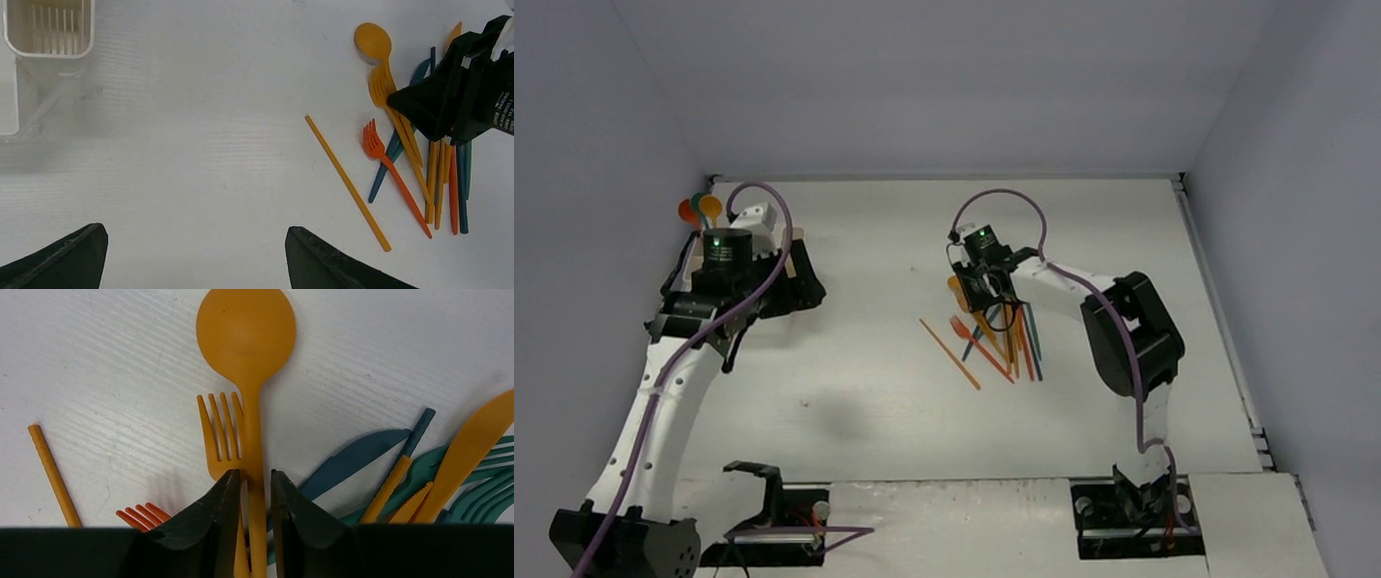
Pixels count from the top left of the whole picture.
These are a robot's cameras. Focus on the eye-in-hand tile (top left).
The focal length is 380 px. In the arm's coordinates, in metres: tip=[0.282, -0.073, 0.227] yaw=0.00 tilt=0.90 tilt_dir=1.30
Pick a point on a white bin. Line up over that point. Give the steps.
White bin: at (49, 5)
Going straight down, the gripper lands at: (131, 201)
Offset right in the picture ≈ -0.066 m
Offset up in the picture ≈ 0.151 m
Picture right, in the arm's axes = (cos(yaw), sin(yaw)) = (cos(0.00), sin(0.00)) = (1.000, 0.000)
Picture up, in the arm's axes = (-sin(yaw), cos(yaw)) = (0.000, 1.000)
Move = offset right × picture right + offset up × picture up = -0.066 × (1.000, 0.000) + 0.151 × (0.000, 1.000) = (-0.066, 0.151) m
Goal = tip + move = (0.282, -0.073) + (-0.066, 0.151) = (0.216, 0.078) m
Length of the move = √((-0.066)² + 0.151²) = 0.165 m
Lined up already (within 0.02 m)? 0.165 ≥ 0.02, so no
